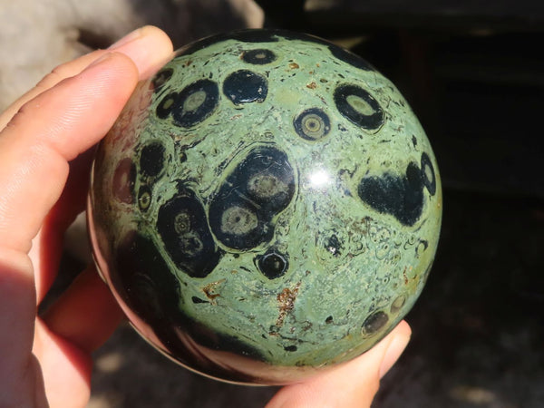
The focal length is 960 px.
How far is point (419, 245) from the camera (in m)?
0.21
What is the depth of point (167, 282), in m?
0.20
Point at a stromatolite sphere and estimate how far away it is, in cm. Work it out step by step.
Location: (266, 207)
Edges: (168, 354), (361, 60)
Apparent span = sqrt((361 - 168)^2 + (354 - 60)^2) = 352 px
True span: about 7.4 cm
Distance from the camera = focal length * true span / apparent span = 960 * 7.4 / 352 = 20.2 cm
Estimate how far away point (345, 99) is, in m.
0.21
